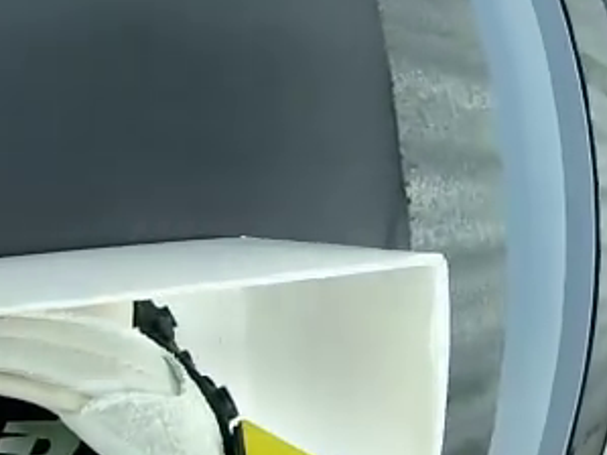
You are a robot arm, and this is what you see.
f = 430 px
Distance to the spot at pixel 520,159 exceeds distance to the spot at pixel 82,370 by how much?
approx. 0.407 m
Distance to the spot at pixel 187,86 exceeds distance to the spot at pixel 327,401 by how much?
approx. 0.060 m
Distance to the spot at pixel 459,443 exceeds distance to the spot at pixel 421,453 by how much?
approx. 0.220 m
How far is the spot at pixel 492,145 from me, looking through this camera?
approx. 0.335 m
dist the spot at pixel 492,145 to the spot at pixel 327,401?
approx. 0.271 m
